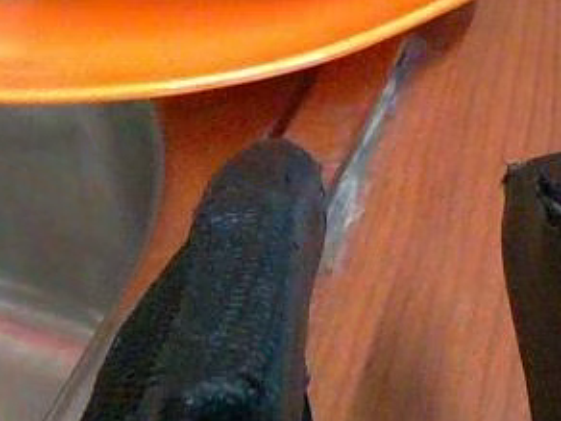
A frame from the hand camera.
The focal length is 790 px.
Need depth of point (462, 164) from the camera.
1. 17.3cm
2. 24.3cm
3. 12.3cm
1
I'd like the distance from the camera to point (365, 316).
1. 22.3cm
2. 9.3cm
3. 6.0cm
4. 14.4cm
4
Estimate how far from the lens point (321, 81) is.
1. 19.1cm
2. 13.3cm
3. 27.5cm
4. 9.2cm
1
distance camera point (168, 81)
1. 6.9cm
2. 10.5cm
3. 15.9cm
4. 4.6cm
3
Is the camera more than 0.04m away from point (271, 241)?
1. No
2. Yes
2
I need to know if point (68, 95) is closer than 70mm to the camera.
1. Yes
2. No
2
